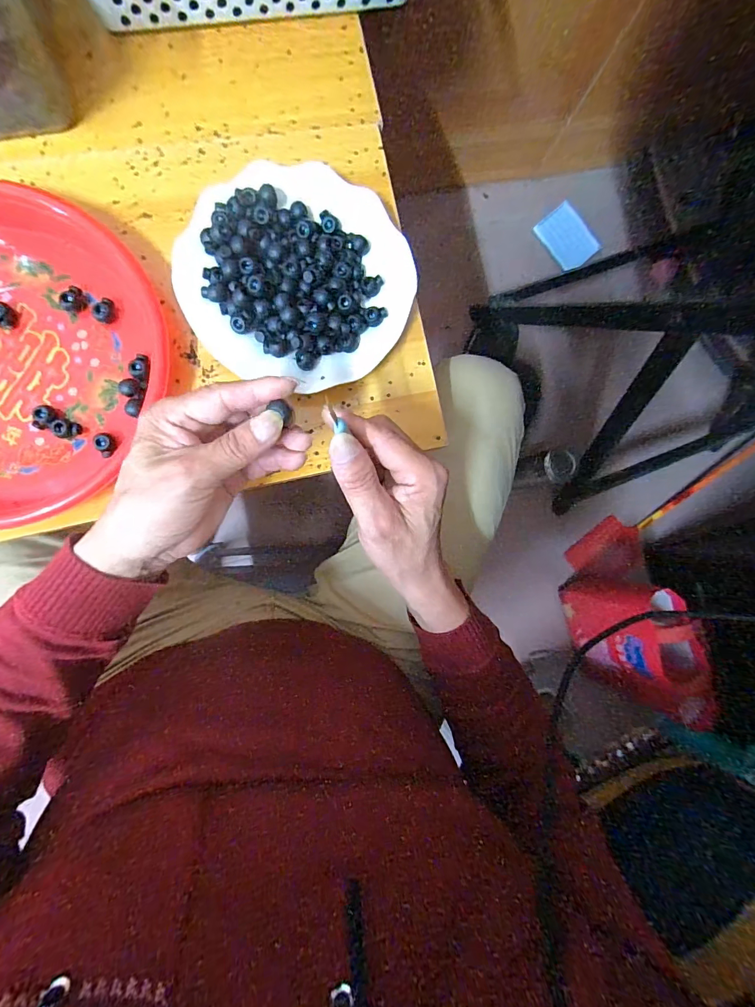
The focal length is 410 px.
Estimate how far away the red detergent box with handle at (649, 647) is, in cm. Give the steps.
Opposite edges: (578, 540), (705, 730)
Real span ≈ 45.0 cm
Span in the image = √((705 - 578)² + (730 - 540)²) = 229 px
Distance = focal length × real span / span in the image = 410 × 45.0 / 229 = 80.6 cm
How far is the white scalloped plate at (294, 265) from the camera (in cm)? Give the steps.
Opposite edges: (170, 277), (418, 277)
Real span ≈ 20.7 cm
Span in the image = 418 - 170 = 248 px
Distance = focal length × real span / span in the image = 410 × 20.7 / 248 = 34.2 cm
